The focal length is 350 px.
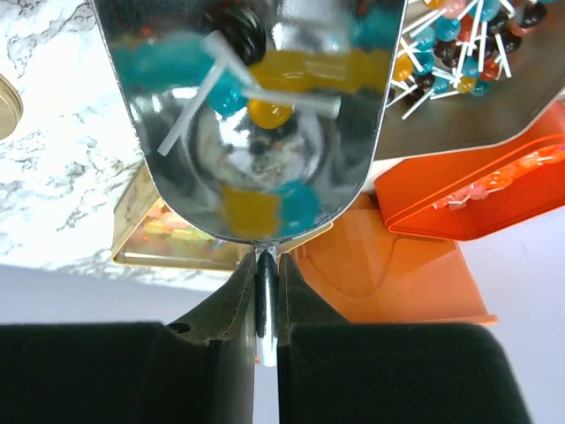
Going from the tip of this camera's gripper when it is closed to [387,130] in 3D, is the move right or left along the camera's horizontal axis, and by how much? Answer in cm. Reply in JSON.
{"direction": "right", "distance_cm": 8.3}

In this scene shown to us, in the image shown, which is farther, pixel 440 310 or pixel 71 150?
pixel 440 310

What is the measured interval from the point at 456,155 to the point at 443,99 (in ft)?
0.224

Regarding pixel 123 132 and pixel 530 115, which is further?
pixel 123 132

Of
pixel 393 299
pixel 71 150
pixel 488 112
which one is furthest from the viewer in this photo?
pixel 393 299

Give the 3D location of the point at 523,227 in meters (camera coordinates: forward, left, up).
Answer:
(0.586, -0.409, -0.023)

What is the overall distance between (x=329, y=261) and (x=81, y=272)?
42.2 centimetres

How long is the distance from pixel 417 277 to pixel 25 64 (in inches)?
15.35

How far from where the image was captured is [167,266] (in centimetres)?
41.4

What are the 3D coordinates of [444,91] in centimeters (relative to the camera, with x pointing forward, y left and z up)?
(25.9, -12.0, 9.2)

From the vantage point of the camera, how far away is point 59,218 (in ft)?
1.268

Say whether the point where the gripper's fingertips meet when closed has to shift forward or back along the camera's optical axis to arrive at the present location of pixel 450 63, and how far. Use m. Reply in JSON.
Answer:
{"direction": "forward", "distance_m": 0.085}

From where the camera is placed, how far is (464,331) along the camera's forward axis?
0.034 meters

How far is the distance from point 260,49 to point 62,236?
1.310ft

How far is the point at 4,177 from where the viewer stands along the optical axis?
0.305m

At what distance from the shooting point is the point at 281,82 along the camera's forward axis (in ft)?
0.501

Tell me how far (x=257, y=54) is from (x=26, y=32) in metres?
0.139

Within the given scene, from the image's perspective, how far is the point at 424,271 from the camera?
40.0cm

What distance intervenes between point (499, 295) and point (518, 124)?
441mm

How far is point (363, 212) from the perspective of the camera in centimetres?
40.7

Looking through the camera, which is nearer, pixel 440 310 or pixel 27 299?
pixel 440 310

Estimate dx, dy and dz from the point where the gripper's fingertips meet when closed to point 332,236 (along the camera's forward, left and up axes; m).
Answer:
(0.256, -0.061, -0.006)

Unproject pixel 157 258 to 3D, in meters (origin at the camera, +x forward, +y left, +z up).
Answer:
(0.409, 0.151, -0.053)

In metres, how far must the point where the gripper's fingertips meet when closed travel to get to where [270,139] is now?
0.055

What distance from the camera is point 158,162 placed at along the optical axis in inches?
5.53

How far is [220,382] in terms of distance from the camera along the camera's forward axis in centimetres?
5.3

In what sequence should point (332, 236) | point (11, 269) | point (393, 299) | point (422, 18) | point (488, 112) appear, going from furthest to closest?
point (11, 269) → point (332, 236) → point (393, 299) → point (488, 112) → point (422, 18)
